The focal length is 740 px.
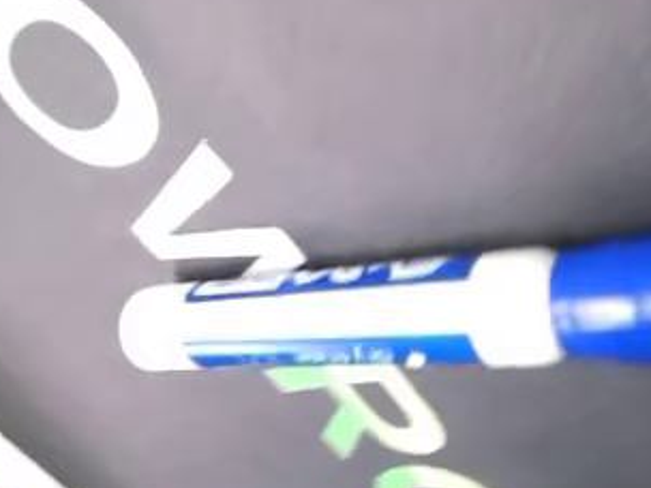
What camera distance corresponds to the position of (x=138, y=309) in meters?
0.15

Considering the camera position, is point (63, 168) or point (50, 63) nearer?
point (50, 63)

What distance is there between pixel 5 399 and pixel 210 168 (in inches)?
6.91

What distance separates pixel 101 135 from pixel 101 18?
0.03 meters

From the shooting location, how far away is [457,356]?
112 mm

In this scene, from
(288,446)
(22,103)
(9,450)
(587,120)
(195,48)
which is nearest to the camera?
(587,120)

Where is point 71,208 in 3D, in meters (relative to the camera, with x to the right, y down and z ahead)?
(-0.055, -0.008, 0.163)

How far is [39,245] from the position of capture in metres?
0.18

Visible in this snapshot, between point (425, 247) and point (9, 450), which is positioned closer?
point (425, 247)

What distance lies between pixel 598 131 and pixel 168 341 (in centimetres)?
9.0

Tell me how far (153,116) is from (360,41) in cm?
4.6

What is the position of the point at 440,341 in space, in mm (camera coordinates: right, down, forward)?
(17, 15, 111)

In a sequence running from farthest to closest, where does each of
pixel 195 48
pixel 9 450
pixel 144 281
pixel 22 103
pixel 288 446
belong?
pixel 9 450
pixel 288 446
pixel 144 281
pixel 22 103
pixel 195 48

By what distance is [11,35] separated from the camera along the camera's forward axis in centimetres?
13.3

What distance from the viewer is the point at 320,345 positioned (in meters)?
0.12

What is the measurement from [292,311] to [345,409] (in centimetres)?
5.2

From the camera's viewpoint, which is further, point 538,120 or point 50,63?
point 50,63

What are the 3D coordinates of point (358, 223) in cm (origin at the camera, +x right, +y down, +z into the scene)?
(0.6, -0.3, 12.7)

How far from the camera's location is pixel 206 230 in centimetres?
14.7

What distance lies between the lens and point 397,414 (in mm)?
163

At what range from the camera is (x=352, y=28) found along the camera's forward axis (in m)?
0.10

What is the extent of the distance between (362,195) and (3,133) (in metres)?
0.08

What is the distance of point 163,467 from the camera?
0.24 metres
